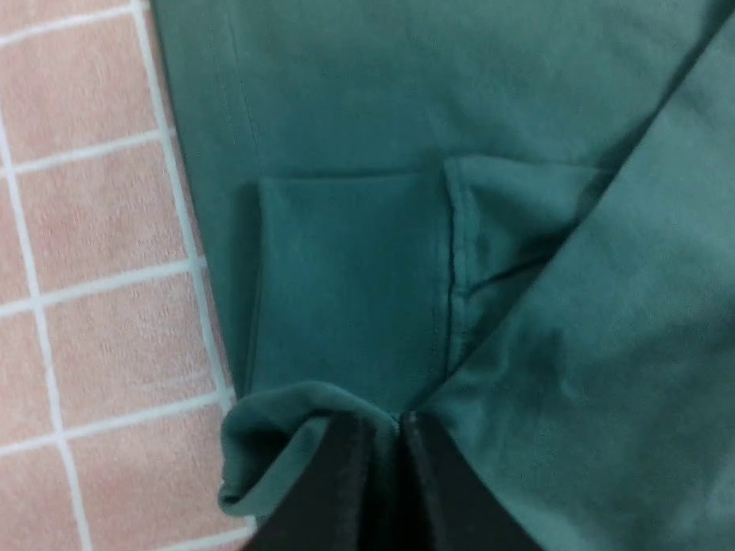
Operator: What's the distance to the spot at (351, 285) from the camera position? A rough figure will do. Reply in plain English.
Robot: Along the camera's viewing axis, the spot at (351, 285) is 21 centimetres out.
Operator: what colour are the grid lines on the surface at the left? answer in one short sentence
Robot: the grid lines are white.
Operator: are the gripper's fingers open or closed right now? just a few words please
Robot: closed, or very nearly
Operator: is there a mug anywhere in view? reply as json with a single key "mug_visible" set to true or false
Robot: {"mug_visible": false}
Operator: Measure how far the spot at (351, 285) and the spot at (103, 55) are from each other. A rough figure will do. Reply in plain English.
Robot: The spot at (103, 55) lies at a distance from the spot at (351, 285) of about 10 centimetres.
